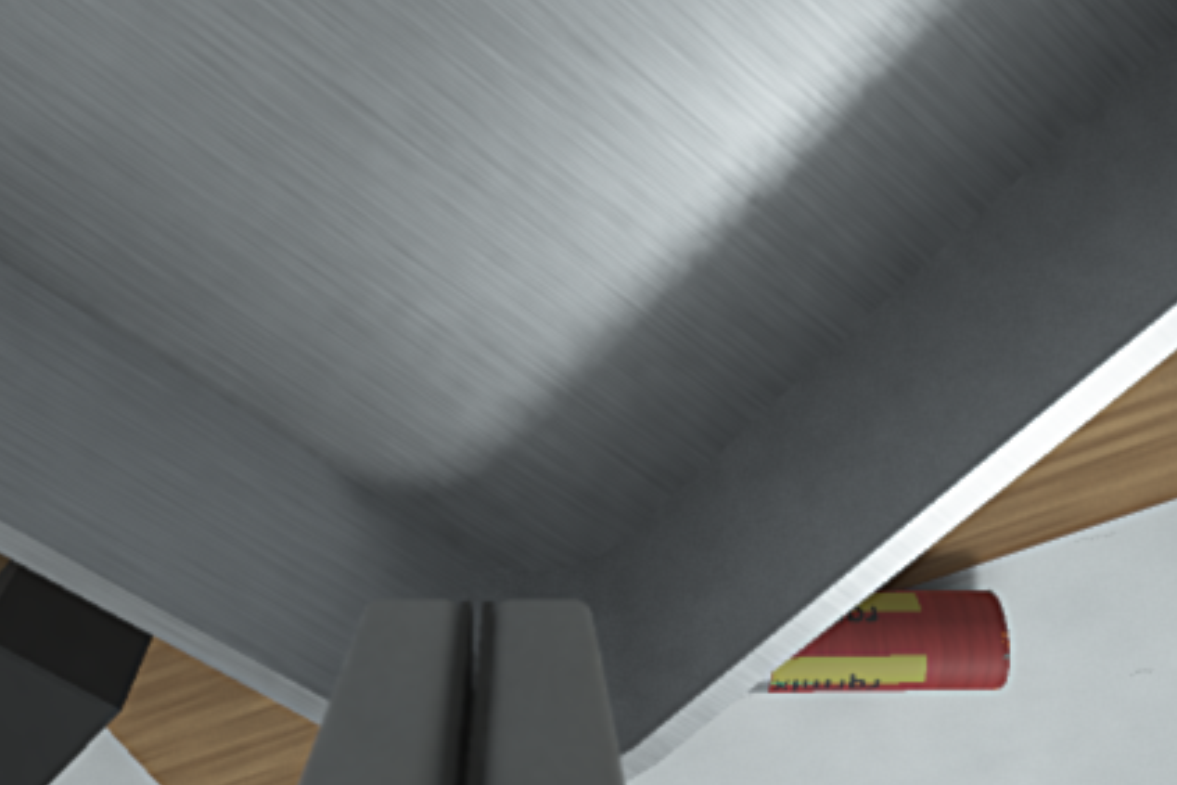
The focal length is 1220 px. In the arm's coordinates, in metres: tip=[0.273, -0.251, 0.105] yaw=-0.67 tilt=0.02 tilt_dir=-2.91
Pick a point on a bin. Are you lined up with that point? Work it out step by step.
Bin: pixel (518, 93)
Where the gripper would land: (540, 94)
Offset right in the image ~ -0.003 m
Offset up in the image ~ 0.001 m
Image right, in the arm's axes = (cos(yaw), sin(yaw)) = (cos(-0.67), sin(-0.67)) = (0.784, -0.621)
Image up, in the arm's axes = (-sin(yaw), cos(yaw)) = (0.621, 0.784)
Move = offset right * image right + offset up * image up = -0.003 * (0.784, -0.621) + 0.001 * (0.621, 0.784) = (-0.002, 0.003) m
New position = tip + move = (0.273, -0.251) + (-0.002, 0.003) = (0.271, -0.248) m
Distance to move = sqrt((-0.002)**2 + 0.003**2) = 0.004 m
Lined up (within 0.02 m)? 0.004 < 0.02, so yes
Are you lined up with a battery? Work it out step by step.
Battery: pixel (902, 647)
Where the gripper would land: (540, 94)
Offset right in the image ~ 0.077 m
Offset up in the image ~ -0.114 m
Image right, in the arm's axes = (cos(yaw), sin(yaw)) = (cos(-0.67), sin(-0.67)) = (0.784, -0.621)
Image up, in the arm's axes = (-sin(yaw), cos(yaw)) = (0.621, 0.784)
Move = offset right * image right + offset up * image up = 0.077 * (0.784, -0.621) + (-0.114) * (0.621, 0.784) = (-0.010, -0.137) m
New position = tip + move = (0.273, -0.251) + (-0.010, -0.137) = (0.263, -0.388) m
Distance to move = sqrt((-0.010)**2 + (-0.137)**2) = 0.137 m
Lined up (within 0.02 m)? 0.137 >= 0.02, so no
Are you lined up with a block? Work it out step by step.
Block: pixel (12, 697)
Where the gripper would land: (540, 94)
Offset right in the image ~ -0.100 m
Offset up in the image ~ -0.111 m
Image right, in the arm's axes = (cos(yaw), sin(yaw)) = (cos(-0.67), sin(-0.67)) = (0.784, -0.621)
Image up, in the arm's axes = (-sin(yaw), cos(yaw)) = (0.621, 0.784)
Move = offset right * image right + offset up * image up = -0.100 * (0.784, -0.621) + (-0.111) * (0.621, 0.784) = (-0.147, -0.025) m
New position = tip + move = (0.273, -0.251) + (-0.147, -0.025) = (0.126, -0.276) m
Distance to move = sqrt((-0.147)**2 + (-0.025)**2) = 0.149 m
Lined up (within 0.02 m)? 0.149 >= 0.02, so no
